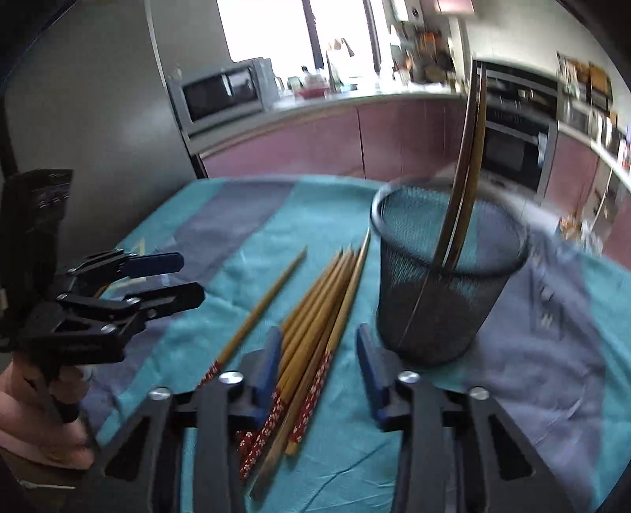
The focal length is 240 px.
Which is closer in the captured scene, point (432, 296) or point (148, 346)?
point (432, 296)

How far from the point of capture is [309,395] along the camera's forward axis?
146 millimetres

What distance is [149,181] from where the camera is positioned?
46.4 cm

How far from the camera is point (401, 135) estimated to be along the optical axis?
118.2 centimetres

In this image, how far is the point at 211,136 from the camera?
604 millimetres

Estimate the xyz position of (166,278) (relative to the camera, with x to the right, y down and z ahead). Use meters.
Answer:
(-0.192, 0.007, 0.264)

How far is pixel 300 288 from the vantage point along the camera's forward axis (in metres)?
0.220

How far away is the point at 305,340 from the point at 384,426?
114 millimetres

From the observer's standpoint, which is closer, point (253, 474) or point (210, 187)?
point (253, 474)

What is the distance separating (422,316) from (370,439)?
0.278 ft

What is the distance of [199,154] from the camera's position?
609 millimetres

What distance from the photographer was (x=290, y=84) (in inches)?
44.68

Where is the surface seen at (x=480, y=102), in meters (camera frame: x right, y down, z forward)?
(0.100, -0.105, 0.094)

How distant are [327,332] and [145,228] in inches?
16.83

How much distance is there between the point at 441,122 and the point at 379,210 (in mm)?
1932

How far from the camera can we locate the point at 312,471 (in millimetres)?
111

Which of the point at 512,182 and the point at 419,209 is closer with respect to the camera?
the point at 419,209

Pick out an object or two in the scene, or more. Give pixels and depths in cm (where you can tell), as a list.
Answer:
- black mesh cup (446, 276)
- chopsticks (315, 327): 18.3 cm
